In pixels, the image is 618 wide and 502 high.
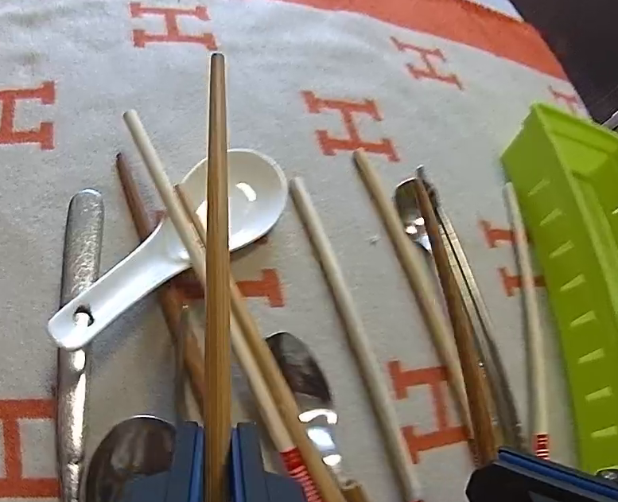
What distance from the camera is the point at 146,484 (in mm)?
86

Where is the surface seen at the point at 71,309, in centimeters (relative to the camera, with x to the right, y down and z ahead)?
(-7.2, 1.7, 13.7)

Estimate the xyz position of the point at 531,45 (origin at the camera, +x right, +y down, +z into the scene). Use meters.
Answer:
(0.229, -0.206, 0.424)

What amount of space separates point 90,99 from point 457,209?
7.84 inches

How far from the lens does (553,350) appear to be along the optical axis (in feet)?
0.818

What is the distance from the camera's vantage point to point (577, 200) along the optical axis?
240mm

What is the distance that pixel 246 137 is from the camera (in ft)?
0.759

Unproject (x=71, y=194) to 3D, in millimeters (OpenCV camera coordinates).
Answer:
(-98, -25, 186)

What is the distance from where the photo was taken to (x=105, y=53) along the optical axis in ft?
0.744

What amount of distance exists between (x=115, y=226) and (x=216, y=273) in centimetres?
7.5

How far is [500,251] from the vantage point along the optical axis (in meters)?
0.263

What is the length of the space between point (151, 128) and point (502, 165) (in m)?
0.217

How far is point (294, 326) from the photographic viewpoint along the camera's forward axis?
196 mm

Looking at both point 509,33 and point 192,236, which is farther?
point 509,33

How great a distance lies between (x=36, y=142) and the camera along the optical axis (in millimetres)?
191

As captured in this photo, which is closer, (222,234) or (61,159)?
(222,234)

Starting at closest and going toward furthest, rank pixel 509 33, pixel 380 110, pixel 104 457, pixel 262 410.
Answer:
pixel 104 457, pixel 262 410, pixel 380 110, pixel 509 33

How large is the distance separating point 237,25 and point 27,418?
241 mm

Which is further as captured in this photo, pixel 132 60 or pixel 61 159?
pixel 132 60

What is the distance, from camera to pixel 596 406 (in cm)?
22.0

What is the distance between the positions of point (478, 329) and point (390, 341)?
52 millimetres

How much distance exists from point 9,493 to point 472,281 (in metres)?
0.227

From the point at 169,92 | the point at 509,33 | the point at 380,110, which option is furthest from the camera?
the point at 509,33
